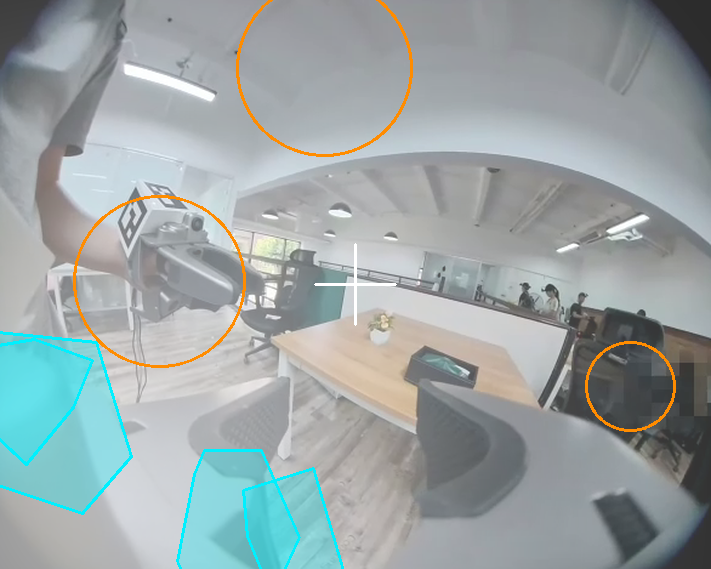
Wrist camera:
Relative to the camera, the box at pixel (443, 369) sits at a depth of 1.6 ft.
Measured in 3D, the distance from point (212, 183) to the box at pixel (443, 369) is 17.2 ft.
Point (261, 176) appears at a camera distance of 9.0 ft.
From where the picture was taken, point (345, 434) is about 3.4 ft away.
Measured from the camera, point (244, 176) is 10.1 ft away.
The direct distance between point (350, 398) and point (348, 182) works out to 18.7 ft.
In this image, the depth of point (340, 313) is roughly 5.9 ft.
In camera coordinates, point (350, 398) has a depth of 1.6 ft.
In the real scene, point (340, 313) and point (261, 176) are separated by 9.2 ft, point to point.
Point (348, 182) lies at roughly 16.7 ft from the camera.
